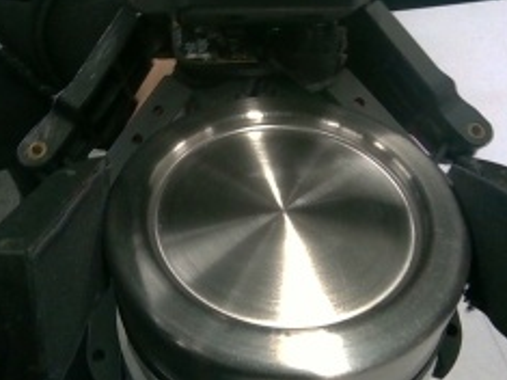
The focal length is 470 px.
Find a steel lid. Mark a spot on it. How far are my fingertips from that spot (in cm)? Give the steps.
Where the fingertips would meet: at (275, 186), depth ≈ 11.2 cm
Steel lid: at (288, 249), depth ≈ 8.1 cm
Ahead = object depth − fingertip depth = 8.1 − 11.2 = -3.1 cm
Right of the fingertips ≈ 0.0 cm
Down from the fingertips ≈ 0.9 cm
Straight-line distance = √(ahead² + right² + down²) = √((-3.1)² + 0.0² + 0.9²) = 3.2 cm
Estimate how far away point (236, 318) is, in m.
0.073
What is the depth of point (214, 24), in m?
0.133
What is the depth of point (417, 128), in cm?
14.5
